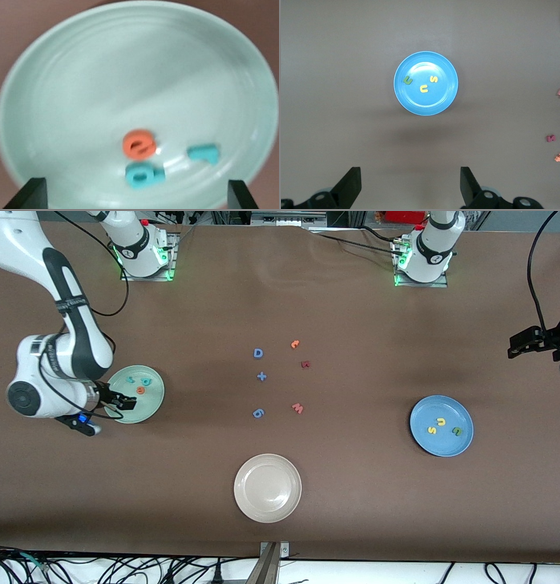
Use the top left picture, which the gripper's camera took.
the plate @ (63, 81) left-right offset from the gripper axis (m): left 0.06
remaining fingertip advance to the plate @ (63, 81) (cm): 6
